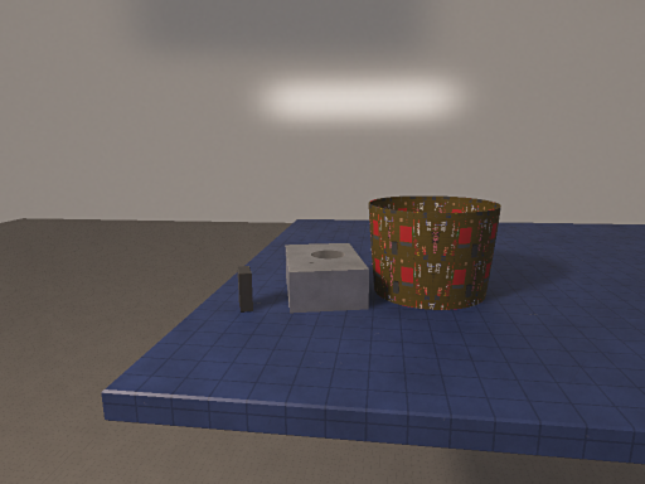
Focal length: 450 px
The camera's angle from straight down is 77 deg.
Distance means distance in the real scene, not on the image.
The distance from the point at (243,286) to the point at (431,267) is 9 in.
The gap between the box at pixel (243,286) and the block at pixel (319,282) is 2 in.
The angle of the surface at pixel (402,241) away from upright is 5 deg.
